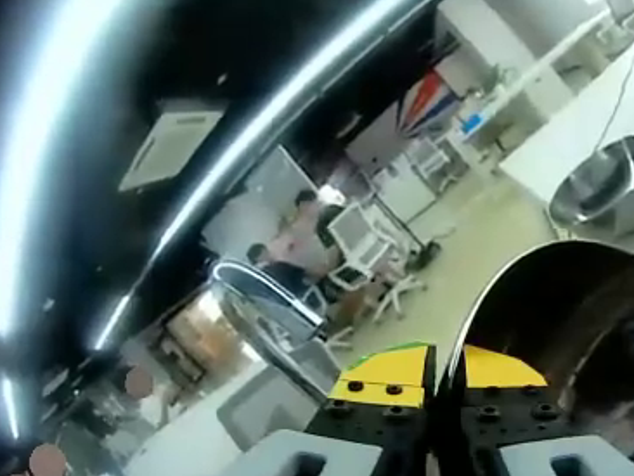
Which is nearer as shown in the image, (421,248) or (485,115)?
(485,115)

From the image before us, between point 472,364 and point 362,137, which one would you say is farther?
point 362,137

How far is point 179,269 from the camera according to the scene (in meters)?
4.669

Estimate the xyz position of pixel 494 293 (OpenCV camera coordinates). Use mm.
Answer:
(63, 22, 123)

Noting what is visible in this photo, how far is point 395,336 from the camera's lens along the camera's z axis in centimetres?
296.8

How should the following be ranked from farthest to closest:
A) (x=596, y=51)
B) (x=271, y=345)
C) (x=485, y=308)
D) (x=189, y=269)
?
(x=189, y=269) → (x=596, y=51) → (x=271, y=345) → (x=485, y=308)

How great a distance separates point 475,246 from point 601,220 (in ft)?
9.532

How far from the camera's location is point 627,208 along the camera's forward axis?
342 millimetres

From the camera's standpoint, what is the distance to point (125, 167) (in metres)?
2.957

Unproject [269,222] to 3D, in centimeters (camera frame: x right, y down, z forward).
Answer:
(-59.9, -18.2, 458.1)

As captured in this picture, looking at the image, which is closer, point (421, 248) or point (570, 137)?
point (570, 137)

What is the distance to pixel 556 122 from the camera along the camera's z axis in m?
1.065

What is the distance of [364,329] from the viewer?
368.0cm

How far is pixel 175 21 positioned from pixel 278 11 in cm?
102.7

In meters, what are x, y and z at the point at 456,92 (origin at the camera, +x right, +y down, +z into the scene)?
(2.000, -2.149, 4.830)

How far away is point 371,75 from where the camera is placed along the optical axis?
4902 mm

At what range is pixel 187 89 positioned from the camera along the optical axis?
110.35 inches

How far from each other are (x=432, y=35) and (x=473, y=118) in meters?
2.427

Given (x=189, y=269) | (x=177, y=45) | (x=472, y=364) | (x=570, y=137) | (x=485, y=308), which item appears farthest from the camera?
(x=189, y=269)

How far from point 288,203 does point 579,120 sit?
381.7 cm

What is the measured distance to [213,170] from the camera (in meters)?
4.170

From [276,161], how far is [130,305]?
2.970 m

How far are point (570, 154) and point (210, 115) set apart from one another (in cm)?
306.4
